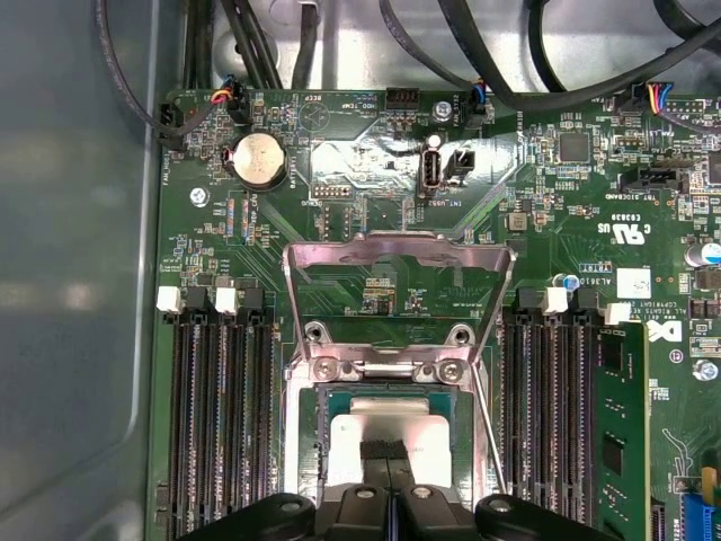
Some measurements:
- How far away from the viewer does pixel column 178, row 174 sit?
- Looking through the camera, pixel column 178, row 174 is about 17.5 centimeters away.
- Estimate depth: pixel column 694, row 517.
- The depth of pixel column 694, row 517 is 16.0 centimeters.
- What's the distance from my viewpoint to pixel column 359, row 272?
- In this image, the depth of pixel column 359, row 272 is roughly 17.2 centimeters.
